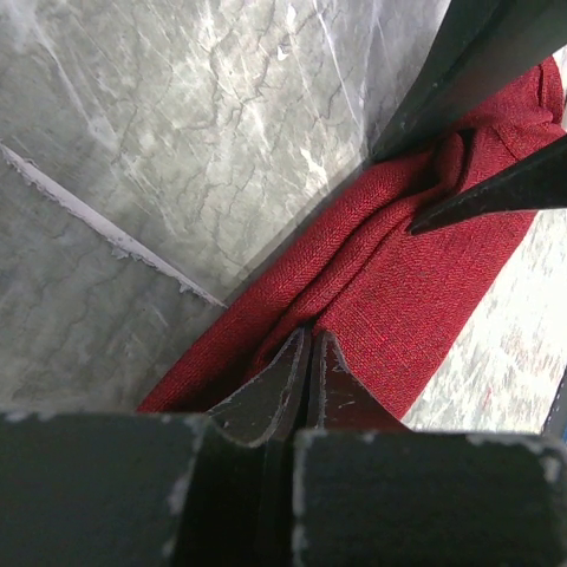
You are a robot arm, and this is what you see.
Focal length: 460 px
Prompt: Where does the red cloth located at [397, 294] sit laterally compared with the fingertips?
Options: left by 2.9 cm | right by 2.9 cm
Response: right by 2.9 cm

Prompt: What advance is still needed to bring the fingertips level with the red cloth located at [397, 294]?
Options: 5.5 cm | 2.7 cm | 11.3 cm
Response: 2.7 cm

